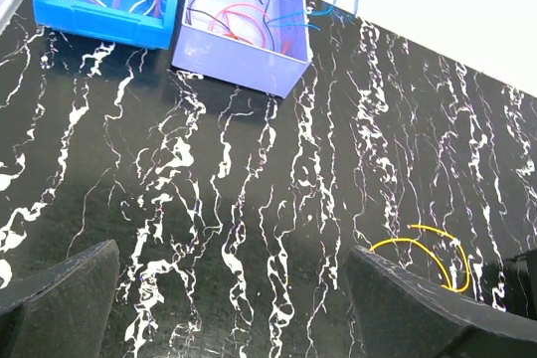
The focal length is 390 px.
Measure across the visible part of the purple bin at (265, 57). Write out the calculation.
True size ≈ 17.9 cm
Opposite edges: (184, 9), (307, 33)
Size in the image = √((307 - 184)² + (33 - 9)²) = 125 px
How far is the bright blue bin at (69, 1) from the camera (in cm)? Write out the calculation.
True size ≈ 15.4 cm
Opposite edges: (34, 5), (176, 5)
Size in the image = 176 - 34 = 142 px
Depth = focal length · true size / size in the image = 390 · 15.4 / 142 = 42.3 cm
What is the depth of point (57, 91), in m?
0.44
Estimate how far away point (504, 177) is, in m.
0.66
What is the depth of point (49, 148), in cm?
40.6
